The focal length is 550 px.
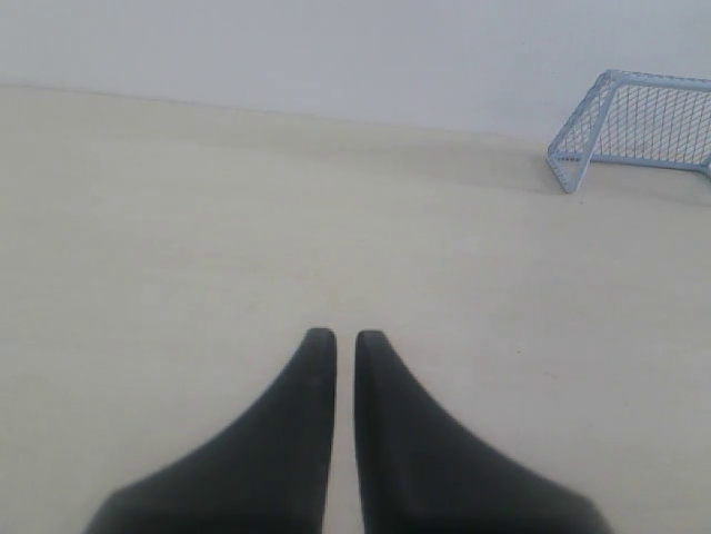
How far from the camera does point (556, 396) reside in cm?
34.0

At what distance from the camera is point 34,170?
523mm

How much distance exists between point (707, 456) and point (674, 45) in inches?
18.58

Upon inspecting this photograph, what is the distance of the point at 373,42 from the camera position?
0.626m

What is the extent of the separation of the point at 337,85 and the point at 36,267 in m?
0.389

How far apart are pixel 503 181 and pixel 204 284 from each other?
0.331 m

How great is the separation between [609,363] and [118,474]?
11.98 inches

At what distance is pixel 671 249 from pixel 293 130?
0.410m

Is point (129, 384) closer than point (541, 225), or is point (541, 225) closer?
point (129, 384)

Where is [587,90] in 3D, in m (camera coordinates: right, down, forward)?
(0.269, -0.174, 0.635)

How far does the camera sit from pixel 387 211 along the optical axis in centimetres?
50.9

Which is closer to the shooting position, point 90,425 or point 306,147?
point 90,425

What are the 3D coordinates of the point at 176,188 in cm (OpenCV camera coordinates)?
(-16.7, -5.1, 51.6)

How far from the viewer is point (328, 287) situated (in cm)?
41.5

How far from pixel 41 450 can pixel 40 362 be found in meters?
0.065

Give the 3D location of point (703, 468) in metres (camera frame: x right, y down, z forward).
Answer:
(0.193, 0.124, 0.303)

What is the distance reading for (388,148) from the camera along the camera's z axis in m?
0.627

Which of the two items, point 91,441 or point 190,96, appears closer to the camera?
point 91,441

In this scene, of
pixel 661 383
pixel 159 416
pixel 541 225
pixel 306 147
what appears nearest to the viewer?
pixel 159 416

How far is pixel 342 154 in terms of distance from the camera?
23.81 inches

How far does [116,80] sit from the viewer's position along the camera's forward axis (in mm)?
676

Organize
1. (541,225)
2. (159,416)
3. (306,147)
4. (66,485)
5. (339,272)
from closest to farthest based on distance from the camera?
(66,485)
(159,416)
(339,272)
(541,225)
(306,147)

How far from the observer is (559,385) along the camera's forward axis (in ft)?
1.142
